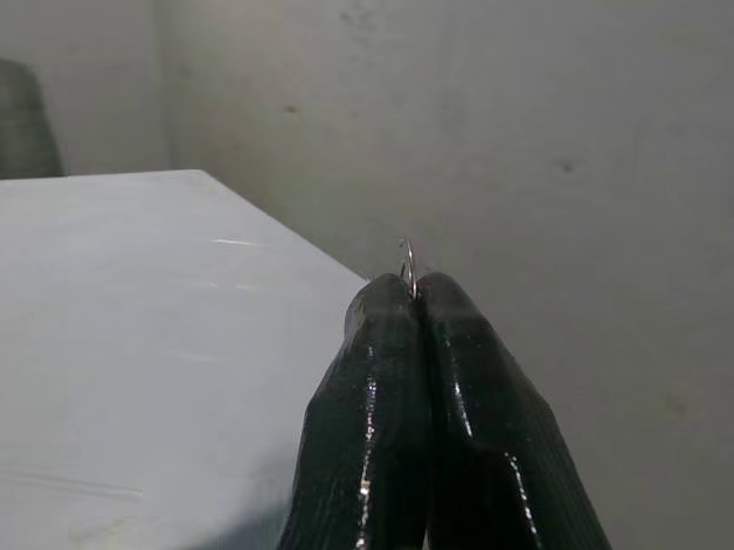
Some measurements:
Query: Relative to the camera, is pixel <139, 303> nearer than pixel <195, 189>?
Result: yep
Query: Which of the two, pixel <248, 392> or pixel <469, 327>, is further from the camera?
Result: pixel <248, 392>
Query: Quick one: pixel <402, 296> or pixel <16, 510>, which is farther out from the camera?
Result: pixel <16, 510>
Query: How far back from the lens is pixel <67, 502>?
Result: roughly 220 millimeters
Query: Find the real distance, not the image one, between pixel <67, 502> and pixel <402, 296>.
Result: roughly 222 millimeters
